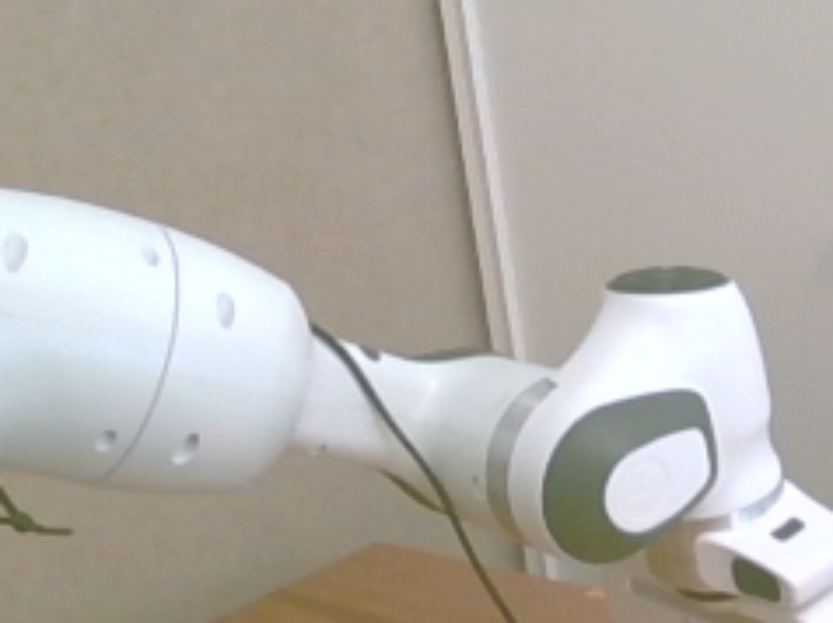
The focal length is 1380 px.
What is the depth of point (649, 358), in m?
0.70
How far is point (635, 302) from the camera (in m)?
0.72
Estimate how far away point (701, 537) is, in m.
0.76
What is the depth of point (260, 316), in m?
0.54
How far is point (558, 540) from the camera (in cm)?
68.2
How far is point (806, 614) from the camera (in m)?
0.74
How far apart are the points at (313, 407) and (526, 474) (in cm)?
11.3
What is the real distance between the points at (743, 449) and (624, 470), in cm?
9.8
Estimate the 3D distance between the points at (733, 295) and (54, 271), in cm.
36.1
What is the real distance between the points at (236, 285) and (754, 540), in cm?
33.4
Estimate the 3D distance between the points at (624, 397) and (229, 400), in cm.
22.1
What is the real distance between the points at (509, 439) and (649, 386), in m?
0.08
